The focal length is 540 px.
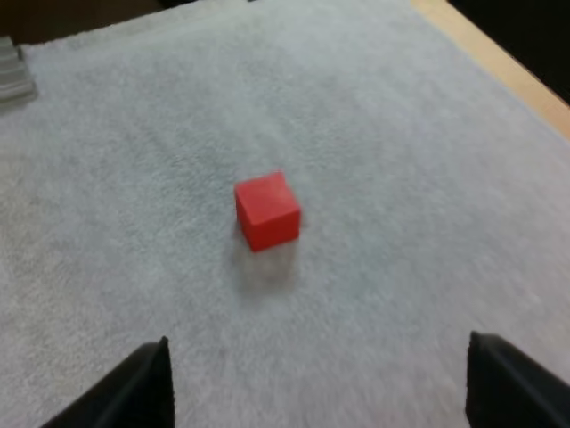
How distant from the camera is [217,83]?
1.720ft

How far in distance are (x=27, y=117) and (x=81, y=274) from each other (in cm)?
17.4

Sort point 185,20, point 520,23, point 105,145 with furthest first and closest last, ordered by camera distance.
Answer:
point 520,23 → point 185,20 → point 105,145

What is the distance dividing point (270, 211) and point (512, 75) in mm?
326

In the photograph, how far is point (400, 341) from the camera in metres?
0.384

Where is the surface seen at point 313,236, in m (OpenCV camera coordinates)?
(0.017, 0.011, 0.430)

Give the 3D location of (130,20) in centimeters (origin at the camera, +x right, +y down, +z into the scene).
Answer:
(-16.7, -21.0, 56.8)

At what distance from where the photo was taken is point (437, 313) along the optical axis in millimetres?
398

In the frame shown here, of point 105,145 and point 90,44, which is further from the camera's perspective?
point 90,44

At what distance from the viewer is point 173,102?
0.506 meters

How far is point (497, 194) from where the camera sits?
0.465 meters

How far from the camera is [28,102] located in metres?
0.490

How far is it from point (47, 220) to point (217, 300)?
15.0 cm

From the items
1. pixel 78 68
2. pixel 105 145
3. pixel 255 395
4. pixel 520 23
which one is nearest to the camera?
pixel 255 395

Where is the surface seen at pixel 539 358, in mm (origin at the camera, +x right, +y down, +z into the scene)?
(174, 95, 383)

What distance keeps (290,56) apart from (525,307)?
0.325m

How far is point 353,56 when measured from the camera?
1.837 feet

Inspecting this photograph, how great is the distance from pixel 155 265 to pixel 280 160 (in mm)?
143

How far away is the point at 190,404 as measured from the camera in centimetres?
35.0

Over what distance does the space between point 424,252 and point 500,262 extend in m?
0.059

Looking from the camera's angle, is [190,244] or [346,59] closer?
[190,244]

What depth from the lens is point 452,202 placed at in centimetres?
45.7

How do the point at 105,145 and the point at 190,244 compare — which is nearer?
the point at 190,244
